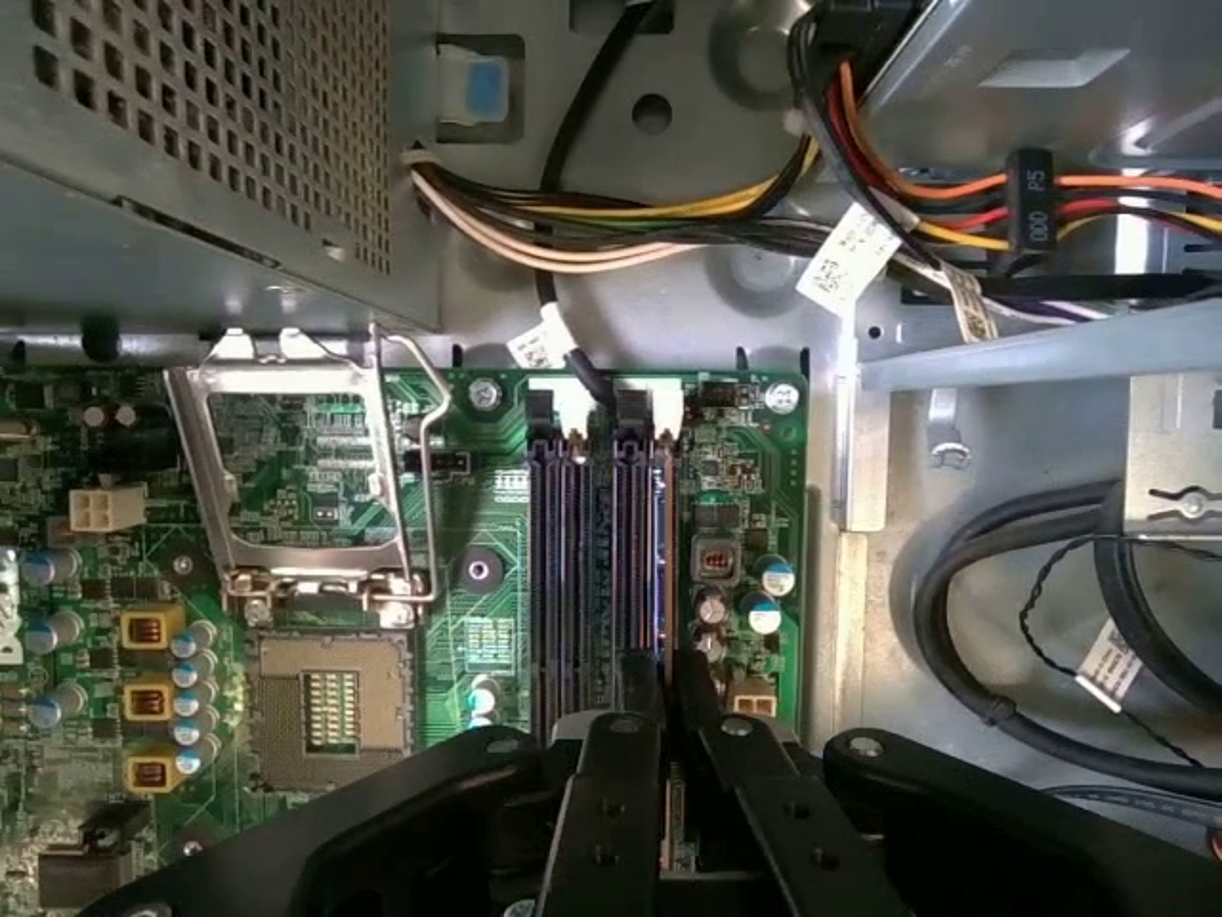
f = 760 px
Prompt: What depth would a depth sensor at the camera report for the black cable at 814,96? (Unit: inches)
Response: 5.2

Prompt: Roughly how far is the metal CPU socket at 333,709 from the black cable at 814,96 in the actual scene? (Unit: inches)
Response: 6.9

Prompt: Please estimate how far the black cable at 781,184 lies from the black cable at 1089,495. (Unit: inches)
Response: 4.2

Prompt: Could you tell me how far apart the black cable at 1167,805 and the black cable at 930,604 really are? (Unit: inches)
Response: 2.8

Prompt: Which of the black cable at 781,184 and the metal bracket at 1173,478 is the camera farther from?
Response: black cable

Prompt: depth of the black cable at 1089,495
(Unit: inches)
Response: 7.2

